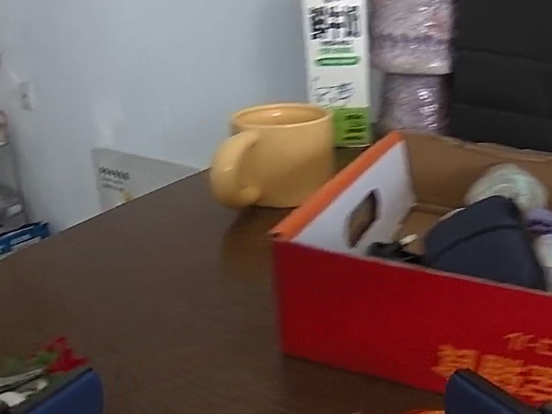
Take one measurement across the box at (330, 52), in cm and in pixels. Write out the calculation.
Physical size ≈ 7.3 cm
Edge pixels: (306, 54), (368, 50)
Apparent size = √((368 - 306)² + (54 - 50)²) = 62 px
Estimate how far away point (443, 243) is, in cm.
30.6
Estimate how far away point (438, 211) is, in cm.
43.6
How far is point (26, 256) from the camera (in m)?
0.411
